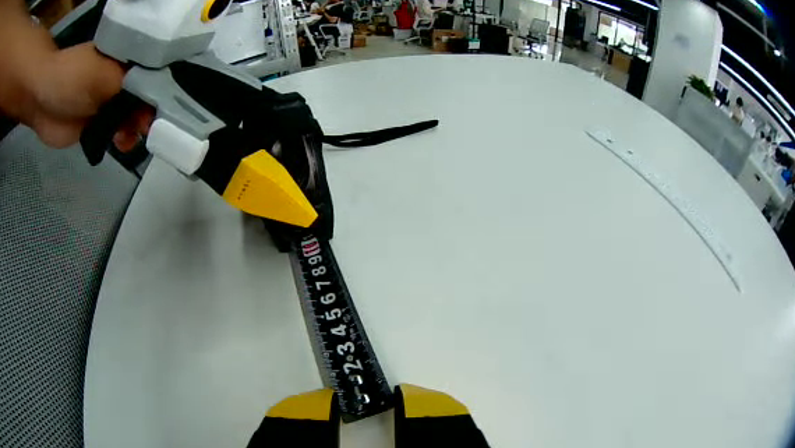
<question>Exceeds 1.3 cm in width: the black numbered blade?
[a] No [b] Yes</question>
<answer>[b] Yes</answer>
